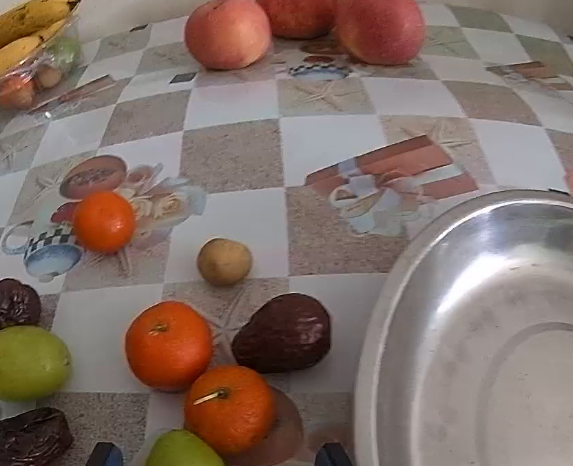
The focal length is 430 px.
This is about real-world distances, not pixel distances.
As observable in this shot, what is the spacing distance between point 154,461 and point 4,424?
0.289ft

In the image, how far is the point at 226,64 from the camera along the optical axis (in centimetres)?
35.1

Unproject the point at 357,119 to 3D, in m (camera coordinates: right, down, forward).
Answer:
(0.051, -0.082, 0.291)

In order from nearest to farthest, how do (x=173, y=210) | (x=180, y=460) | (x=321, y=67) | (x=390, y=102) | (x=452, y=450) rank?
(x=180, y=460) < (x=452, y=450) < (x=173, y=210) < (x=390, y=102) < (x=321, y=67)

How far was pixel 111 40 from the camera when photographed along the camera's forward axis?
0.46m

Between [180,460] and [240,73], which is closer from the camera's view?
[180,460]

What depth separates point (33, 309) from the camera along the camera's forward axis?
0.666 ft

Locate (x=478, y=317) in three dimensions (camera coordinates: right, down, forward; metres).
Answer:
(0.100, 0.037, 0.199)

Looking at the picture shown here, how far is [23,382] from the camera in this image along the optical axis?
162mm

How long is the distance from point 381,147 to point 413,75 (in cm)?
11.6

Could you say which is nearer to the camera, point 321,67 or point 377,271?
point 377,271

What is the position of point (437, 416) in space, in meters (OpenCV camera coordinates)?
(0.071, 0.077, 0.170)

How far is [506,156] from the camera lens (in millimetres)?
266

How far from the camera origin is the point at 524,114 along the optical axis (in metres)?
0.29

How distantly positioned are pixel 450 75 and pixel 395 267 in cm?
24.6

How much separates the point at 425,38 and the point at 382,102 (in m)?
0.16

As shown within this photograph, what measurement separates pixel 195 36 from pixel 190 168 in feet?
0.47

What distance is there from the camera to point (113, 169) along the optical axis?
287 millimetres

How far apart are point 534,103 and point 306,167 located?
217 millimetres

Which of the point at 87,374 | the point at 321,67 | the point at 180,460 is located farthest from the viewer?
the point at 321,67

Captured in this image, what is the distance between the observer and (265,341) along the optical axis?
0.17 meters

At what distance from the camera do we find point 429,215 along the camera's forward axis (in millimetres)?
241

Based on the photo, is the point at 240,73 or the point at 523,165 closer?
the point at 523,165
